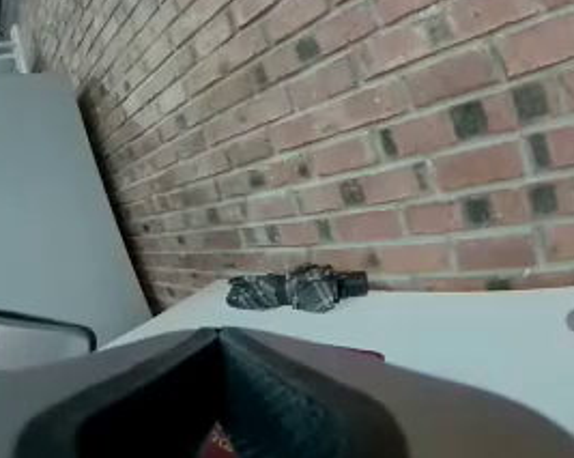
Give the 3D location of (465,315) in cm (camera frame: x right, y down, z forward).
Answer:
(23.4, 11.6, 41.8)

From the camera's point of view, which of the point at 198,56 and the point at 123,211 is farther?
the point at 123,211

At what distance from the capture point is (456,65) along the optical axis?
0.361 meters

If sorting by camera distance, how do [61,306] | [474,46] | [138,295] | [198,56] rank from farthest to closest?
[138,295], [61,306], [198,56], [474,46]

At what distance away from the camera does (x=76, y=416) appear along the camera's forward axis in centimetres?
5.4

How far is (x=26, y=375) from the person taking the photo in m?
0.063

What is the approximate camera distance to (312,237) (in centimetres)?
60.5

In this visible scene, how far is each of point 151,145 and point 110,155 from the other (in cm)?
29.4

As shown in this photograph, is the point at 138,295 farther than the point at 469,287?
Yes

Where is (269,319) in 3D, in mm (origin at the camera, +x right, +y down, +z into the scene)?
(-27, 158, 572)

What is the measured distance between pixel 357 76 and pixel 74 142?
2.932 ft

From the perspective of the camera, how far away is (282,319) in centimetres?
56.2

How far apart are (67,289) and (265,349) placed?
100.1 cm

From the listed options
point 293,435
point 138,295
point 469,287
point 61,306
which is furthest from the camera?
point 138,295

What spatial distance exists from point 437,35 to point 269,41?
266 mm

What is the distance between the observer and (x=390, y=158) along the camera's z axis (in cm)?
46.3

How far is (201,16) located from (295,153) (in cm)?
34.0

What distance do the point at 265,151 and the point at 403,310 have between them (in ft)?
1.149

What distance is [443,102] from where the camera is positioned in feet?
1.278

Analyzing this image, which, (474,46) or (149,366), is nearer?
(149,366)

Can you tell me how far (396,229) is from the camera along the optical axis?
50.3cm

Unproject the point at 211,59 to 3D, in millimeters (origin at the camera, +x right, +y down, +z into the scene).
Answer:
(-140, -334, 570)

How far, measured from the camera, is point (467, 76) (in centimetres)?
36.0
